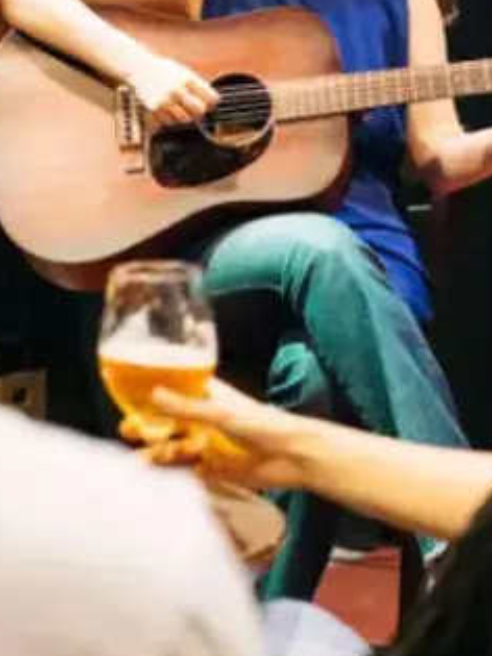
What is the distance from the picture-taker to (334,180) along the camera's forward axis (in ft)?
7.31

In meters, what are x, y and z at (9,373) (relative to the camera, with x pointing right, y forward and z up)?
(-0.38, 2.82, -0.07)

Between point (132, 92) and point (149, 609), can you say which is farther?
point (132, 92)

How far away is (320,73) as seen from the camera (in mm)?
2243

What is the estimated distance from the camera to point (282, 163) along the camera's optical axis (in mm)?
2239

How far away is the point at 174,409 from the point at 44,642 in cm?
71

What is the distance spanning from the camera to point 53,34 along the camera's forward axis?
230 cm

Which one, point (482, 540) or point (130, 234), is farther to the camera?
point (130, 234)

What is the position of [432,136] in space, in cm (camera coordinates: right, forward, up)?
(24, 225, 25)

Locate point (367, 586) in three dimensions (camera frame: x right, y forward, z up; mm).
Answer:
(156, 2246, -331)

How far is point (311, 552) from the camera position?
2.12 metres

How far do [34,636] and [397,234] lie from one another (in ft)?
5.50

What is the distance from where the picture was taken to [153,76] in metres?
2.21

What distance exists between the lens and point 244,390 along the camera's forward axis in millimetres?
2216

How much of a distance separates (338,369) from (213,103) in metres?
0.39

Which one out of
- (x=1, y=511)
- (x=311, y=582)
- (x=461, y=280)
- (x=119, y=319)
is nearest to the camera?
(x=1, y=511)

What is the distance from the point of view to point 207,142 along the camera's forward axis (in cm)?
225

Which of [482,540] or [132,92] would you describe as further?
[132,92]

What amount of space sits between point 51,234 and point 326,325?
1.41 ft

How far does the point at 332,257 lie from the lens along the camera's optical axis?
6.90 feet

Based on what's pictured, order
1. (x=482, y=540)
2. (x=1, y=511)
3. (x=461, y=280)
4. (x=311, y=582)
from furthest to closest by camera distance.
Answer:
(x=461, y=280) > (x=311, y=582) > (x=482, y=540) > (x=1, y=511)

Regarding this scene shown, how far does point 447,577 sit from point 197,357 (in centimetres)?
29

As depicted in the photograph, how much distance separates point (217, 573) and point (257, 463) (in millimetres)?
791
